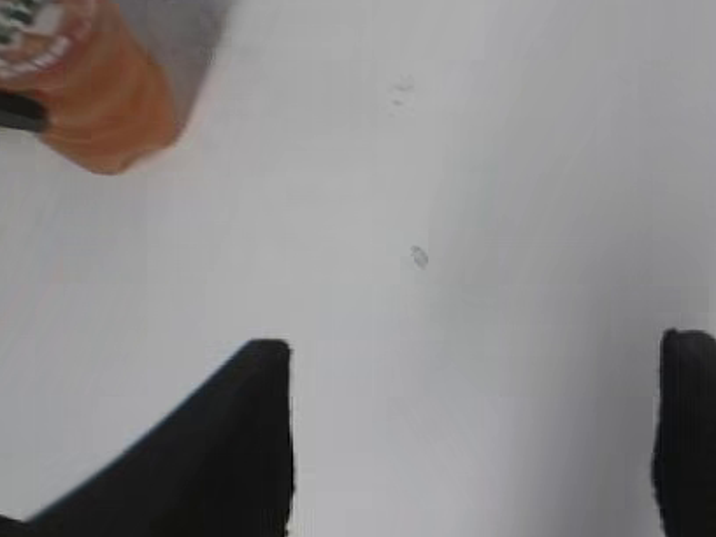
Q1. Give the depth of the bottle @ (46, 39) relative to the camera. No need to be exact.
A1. 12 inches

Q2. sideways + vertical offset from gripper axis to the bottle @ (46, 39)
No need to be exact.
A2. Left by 6 inches, up by 0 inches

